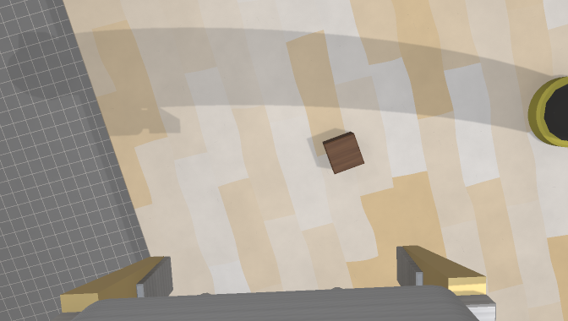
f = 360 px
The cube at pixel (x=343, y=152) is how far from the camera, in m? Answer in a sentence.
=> In this image, the depth of the cube at pixel (x=343, y=152) is roughly 0.433 m.
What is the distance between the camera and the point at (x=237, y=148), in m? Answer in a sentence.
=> From the viewpoint of this photo, the point at (x=237, y=148) is 0.480 m away.
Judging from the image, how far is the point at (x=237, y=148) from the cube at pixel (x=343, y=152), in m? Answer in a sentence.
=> The distance separating the point at (x=237, y=148) and the cube at pixel (x=343, y=152) is roughly 0.142 m.
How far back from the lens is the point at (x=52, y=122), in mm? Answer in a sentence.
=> The point at (x=52, y=122) sits 1283 mm from the camera.
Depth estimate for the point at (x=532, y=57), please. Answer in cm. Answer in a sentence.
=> The point at (x=532, y=57) sits 44.0 cm from the camera.
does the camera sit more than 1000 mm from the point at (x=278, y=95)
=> nope
